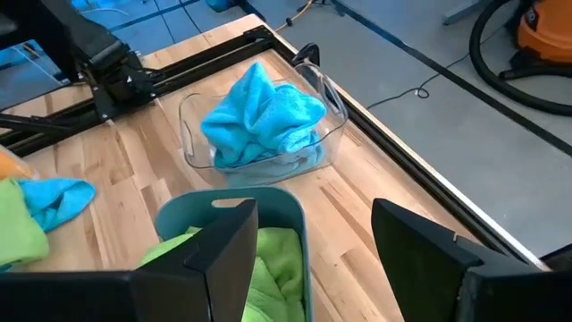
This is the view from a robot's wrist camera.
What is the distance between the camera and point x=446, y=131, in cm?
160.5 centimetres.
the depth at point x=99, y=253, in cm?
45.8 centimetres.
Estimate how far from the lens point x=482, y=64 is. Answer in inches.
70.4 inches.
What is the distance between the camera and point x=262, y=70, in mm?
482 millimetres.
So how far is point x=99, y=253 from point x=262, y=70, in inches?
15.6 inches.
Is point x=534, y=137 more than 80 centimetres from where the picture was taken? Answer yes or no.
Yes.
